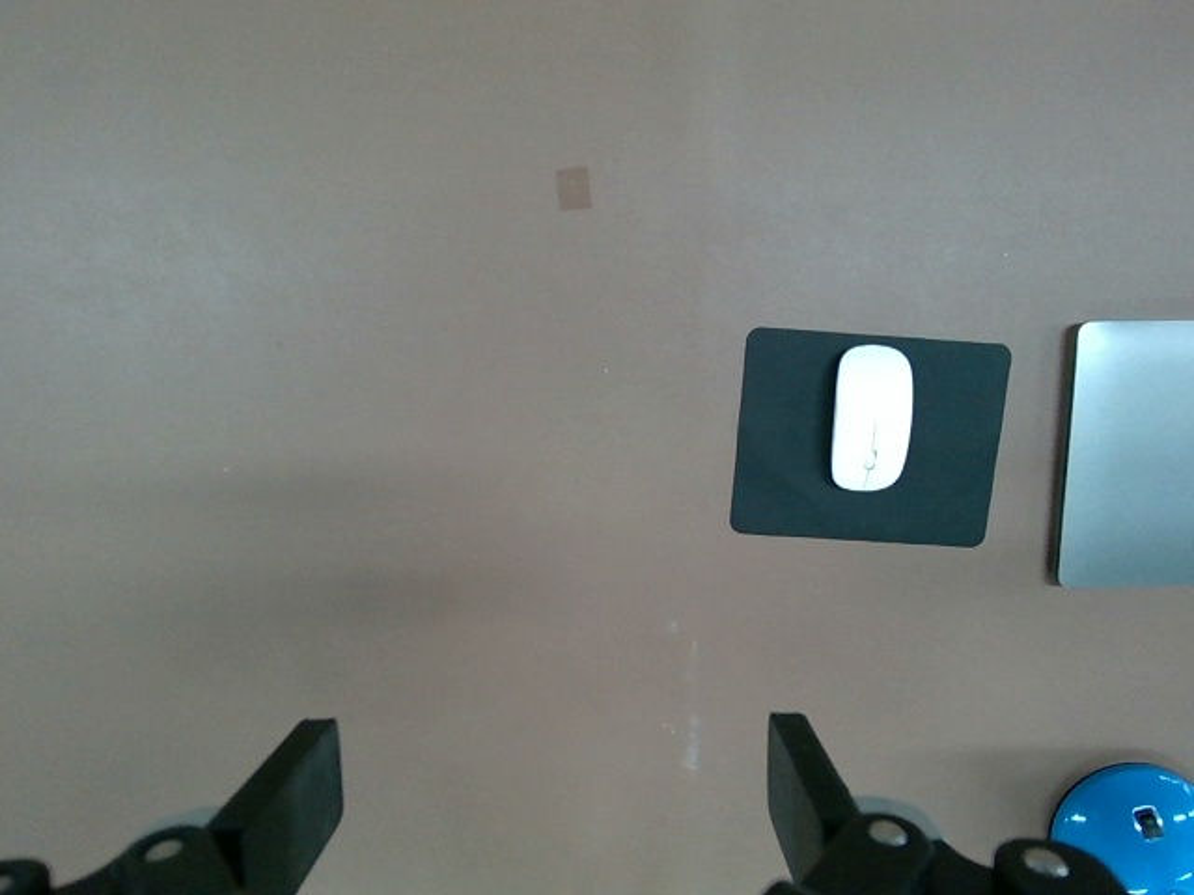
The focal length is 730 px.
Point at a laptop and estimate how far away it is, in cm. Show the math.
Location: (1131, 454)
Edge pixels: (1120, 321), (1120, 586)
Apparent size = 586 - 321 = 265 px
True size ~ 21.2 cm
Distance = focal length * true size / apparent size = 730 * 21.2 / 265 = 58.4 cm
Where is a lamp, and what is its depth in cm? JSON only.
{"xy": [1125, 826], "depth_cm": 59.0}
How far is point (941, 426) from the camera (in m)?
0.564
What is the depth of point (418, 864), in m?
0.623
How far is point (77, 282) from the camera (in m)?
0.545
